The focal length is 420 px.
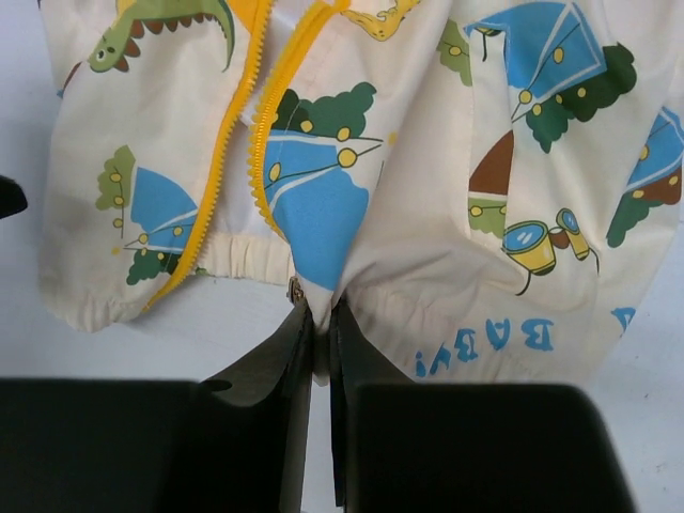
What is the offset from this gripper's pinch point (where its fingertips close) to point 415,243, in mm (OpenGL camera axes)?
(35, 24, -15)

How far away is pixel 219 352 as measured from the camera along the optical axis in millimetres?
278

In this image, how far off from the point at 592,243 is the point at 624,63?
81 millimetres

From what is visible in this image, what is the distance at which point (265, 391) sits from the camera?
7.0cm

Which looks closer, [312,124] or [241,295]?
[312,124]

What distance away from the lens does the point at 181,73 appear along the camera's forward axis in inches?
9.04

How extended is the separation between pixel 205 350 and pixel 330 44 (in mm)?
212

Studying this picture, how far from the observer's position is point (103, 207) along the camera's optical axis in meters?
0.244

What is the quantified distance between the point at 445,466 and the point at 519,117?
0.196 meters

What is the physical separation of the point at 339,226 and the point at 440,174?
0.062 metres

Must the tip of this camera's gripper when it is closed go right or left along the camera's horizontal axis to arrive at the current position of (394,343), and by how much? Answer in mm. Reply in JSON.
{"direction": "right", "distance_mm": 28}

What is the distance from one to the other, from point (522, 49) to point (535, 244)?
8.9cm

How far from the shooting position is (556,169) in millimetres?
194

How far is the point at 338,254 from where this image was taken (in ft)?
0.469

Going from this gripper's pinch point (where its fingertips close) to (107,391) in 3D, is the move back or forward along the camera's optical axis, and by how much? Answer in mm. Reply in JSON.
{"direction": "back", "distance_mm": 116}

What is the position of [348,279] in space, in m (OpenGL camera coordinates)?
(0.002, -0.006, -0.150)

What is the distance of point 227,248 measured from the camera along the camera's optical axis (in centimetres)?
25.0

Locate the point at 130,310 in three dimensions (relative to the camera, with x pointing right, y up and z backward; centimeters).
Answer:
(-13.1, -2.9, -25.8)

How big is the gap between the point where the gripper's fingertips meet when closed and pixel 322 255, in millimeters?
20

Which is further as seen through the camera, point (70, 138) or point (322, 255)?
point (70, 138)

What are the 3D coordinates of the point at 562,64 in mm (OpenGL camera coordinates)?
(101, 91, -190)

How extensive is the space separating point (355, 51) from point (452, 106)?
0.061 meters

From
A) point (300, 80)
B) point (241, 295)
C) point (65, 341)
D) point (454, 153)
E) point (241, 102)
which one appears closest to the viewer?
point (300, 80)

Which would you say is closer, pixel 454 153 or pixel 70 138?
pixel 454 153

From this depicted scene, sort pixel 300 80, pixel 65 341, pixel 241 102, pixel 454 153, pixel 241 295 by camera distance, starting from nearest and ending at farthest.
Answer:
pixel 300 80, pixel 454 153, pixel 241 102, pixel 241 295, pixel 65 341

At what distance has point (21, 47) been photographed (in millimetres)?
293

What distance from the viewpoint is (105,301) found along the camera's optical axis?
256 mm
